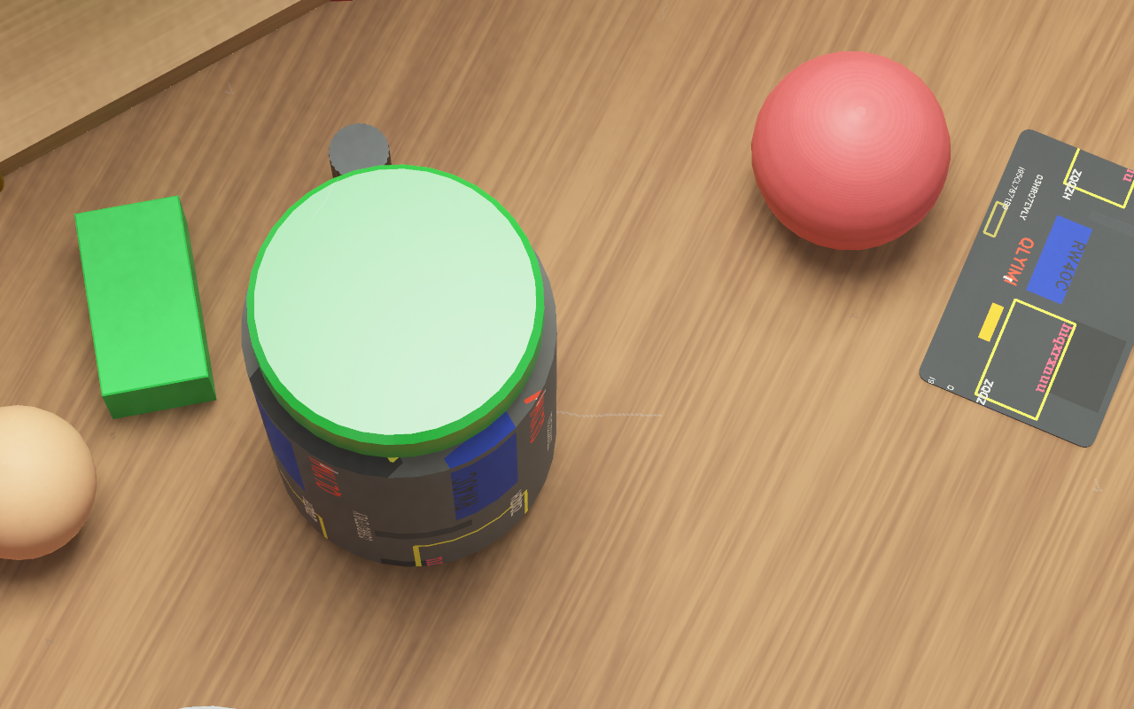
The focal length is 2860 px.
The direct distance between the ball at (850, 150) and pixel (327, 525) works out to 18cm.
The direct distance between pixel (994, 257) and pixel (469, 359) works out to 20cm.
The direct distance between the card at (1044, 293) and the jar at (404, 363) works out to 22cm.
